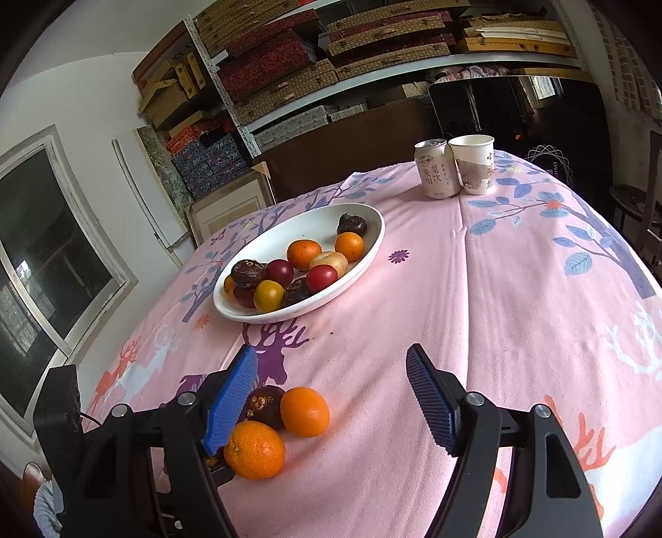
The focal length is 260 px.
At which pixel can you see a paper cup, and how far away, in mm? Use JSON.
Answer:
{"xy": [474, 166], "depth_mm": 302}

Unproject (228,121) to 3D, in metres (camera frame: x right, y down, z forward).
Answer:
(-0.642, -0.992, 1.244)

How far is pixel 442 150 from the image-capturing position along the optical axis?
12.68 inches

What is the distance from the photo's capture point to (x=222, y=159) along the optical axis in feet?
4.237

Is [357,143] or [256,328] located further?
[357,143]

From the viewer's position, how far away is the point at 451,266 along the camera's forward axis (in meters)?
0.246

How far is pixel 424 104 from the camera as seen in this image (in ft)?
2.799

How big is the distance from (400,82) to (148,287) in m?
1.727

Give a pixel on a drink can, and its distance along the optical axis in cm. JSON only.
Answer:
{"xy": [437, 174], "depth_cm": 34.3}

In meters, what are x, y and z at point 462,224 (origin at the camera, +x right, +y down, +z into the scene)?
(0.167, -0.074, 0.293)

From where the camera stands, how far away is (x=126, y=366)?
344mm

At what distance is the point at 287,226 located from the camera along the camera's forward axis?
1.479ft

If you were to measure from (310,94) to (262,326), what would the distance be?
1.123m

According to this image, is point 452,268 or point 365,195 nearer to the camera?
point 452,268

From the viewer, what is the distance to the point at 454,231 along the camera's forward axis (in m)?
0.291

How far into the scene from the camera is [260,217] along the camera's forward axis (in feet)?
2.095

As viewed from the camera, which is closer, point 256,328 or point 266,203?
point 256,328

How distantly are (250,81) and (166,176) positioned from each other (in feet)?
2.855

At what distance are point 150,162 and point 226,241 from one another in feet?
3.945
